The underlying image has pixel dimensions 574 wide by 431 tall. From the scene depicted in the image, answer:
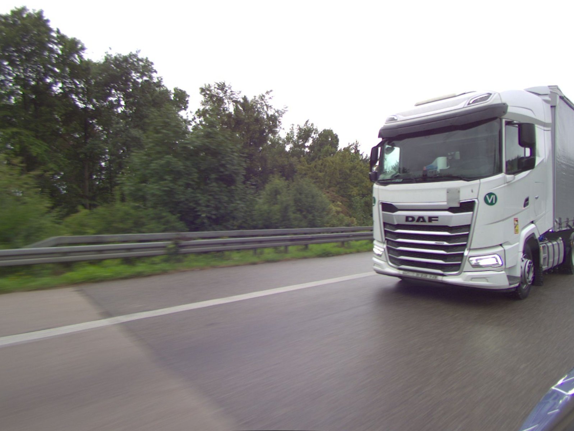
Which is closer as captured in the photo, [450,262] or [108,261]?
[450,262]

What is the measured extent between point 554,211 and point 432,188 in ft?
9.93

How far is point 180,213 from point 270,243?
169 inches

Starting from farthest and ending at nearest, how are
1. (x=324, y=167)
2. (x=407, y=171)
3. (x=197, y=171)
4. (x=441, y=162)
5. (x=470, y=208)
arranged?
(x=324, y=167)
(x=197, y=171)
(x=407, y=171)
(x=441, y=162)
(x=470, y=208)

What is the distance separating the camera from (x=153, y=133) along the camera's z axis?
14.4 metres

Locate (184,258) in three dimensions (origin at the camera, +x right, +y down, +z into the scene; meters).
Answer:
(-2.82, 1.12, 9.68)

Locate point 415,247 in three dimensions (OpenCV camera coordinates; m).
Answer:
(2.35, 0.56, 6.61)

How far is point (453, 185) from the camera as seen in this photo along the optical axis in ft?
20.1

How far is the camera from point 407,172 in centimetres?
711

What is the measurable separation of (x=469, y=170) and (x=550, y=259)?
3.17m

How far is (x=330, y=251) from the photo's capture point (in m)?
12.3

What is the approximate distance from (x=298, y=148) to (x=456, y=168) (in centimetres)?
4905

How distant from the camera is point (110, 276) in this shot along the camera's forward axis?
768cm

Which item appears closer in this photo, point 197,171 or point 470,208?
point 470,208

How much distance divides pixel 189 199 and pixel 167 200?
82 cm

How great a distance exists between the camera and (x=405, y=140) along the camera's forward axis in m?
7.81

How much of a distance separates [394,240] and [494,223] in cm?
181

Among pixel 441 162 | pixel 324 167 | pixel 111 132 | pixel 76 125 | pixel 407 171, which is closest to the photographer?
pixel 441 162

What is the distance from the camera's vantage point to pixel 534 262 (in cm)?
643

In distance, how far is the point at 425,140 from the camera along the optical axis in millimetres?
8203

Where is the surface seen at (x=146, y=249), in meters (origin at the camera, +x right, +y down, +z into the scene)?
(-3.47, 0.80, 8.66)

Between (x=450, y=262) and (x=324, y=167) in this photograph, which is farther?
(x=324, y=167)

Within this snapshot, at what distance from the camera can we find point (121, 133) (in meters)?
29.6
